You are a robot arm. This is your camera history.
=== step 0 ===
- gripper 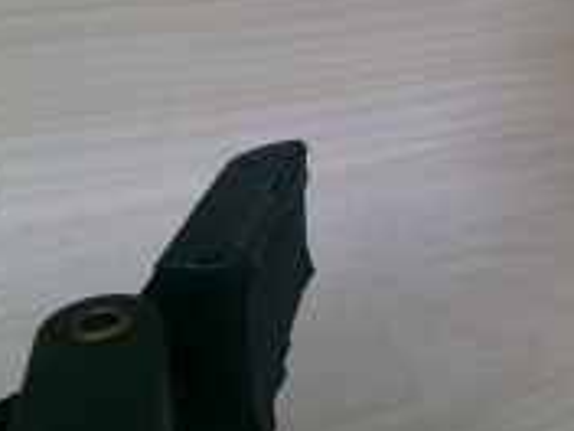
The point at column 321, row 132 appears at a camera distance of 18 cm.
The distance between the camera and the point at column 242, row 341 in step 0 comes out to 8 cm.
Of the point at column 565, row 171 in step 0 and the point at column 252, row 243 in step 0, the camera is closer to the point at column 252, row 243 in step 0.
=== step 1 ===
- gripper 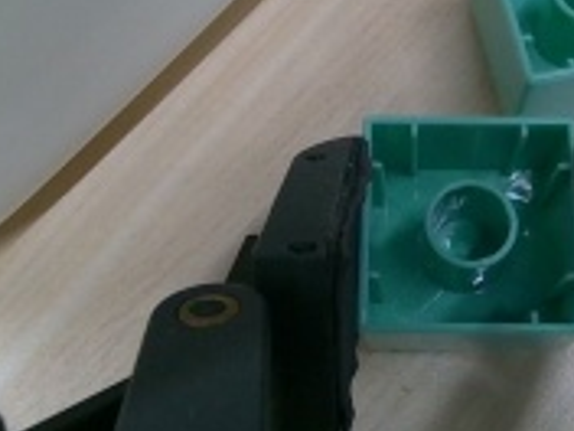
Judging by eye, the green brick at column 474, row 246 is 10 cm from the camera.
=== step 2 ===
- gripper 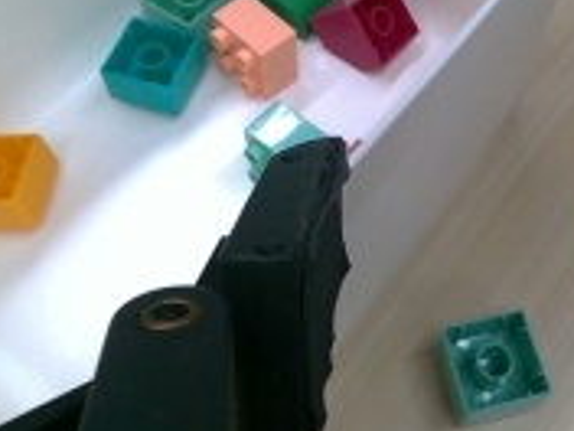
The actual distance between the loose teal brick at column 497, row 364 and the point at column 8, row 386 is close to 17 cm.
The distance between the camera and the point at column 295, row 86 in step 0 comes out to 19 cm.
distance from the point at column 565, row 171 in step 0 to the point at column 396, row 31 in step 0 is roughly 6 cm
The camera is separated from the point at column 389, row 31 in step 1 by 13 cm.
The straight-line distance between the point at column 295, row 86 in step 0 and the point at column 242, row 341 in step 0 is 12 cm.
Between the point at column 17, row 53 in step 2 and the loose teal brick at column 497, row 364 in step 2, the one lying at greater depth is the point at column 17, row 53 in step 2.
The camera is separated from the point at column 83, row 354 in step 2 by 27 cm.
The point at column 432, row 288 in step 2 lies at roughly 28 cm from the camera.
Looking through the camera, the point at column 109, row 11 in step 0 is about 20 cm away.
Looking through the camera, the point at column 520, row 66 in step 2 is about 24 cm away.
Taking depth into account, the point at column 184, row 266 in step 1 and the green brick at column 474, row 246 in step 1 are 5 cm apart.
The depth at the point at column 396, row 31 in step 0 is 20 cm.
